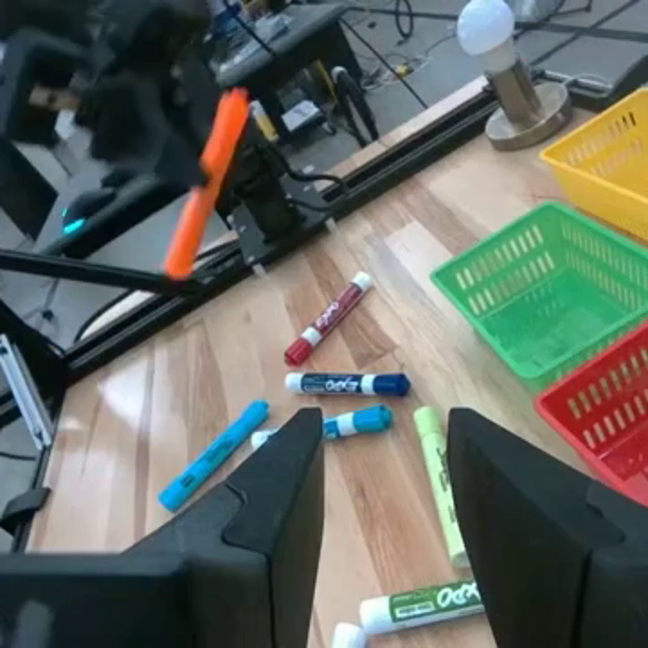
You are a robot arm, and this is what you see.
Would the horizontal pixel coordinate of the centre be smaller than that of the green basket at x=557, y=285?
yes
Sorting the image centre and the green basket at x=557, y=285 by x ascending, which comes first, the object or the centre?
the centre
